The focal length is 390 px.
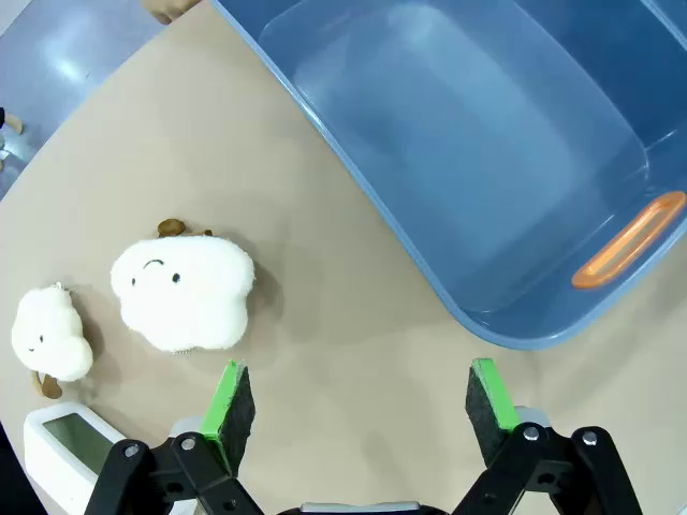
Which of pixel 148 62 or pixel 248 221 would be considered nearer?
pixel 248 221

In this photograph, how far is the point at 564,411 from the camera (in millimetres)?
205

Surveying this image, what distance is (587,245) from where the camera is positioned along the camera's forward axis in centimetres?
20.1

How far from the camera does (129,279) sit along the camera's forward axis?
8.45 inches

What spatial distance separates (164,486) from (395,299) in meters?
0.17

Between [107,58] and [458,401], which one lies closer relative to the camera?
[458,401]

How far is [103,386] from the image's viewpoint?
255 mm

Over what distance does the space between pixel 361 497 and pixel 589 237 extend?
0.712 feet

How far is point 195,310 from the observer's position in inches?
8.12

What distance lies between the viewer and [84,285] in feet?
0.87

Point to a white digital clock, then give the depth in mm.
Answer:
(68, 452), 191 mm

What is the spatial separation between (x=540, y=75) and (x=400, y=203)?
0.14m

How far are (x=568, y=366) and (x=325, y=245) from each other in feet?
0.56

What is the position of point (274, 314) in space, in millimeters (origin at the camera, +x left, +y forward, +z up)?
(43, 239, -32)

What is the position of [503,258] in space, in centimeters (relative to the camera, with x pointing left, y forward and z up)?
(-9.4, 21.4, 0.3)

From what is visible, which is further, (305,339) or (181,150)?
(181,150)

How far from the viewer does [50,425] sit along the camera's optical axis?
0.672ft

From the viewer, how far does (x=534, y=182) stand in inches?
8.47
